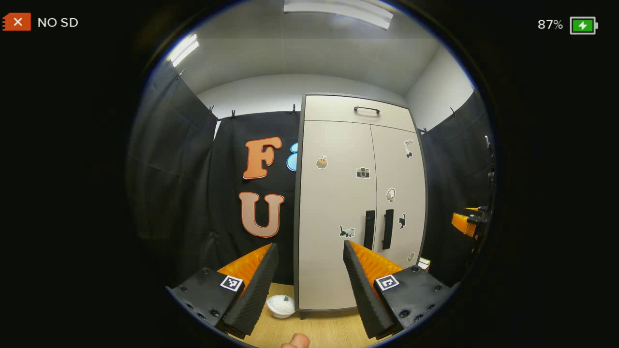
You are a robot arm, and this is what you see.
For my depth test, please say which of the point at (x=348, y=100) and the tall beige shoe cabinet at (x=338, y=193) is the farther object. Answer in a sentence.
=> Given the point at (x=348, y=100) and the tall beige shoe cabinet at (x=338, y=193), the farther one from the lens is the point at (x=348, y=100).
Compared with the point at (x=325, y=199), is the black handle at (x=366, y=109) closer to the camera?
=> no
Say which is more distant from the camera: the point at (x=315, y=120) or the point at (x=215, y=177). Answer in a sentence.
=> Comparing how far the point at (x=315, y=120) and the point at (x=215, y=177) are from the camera, the farther is the point at (x=215, y=177).
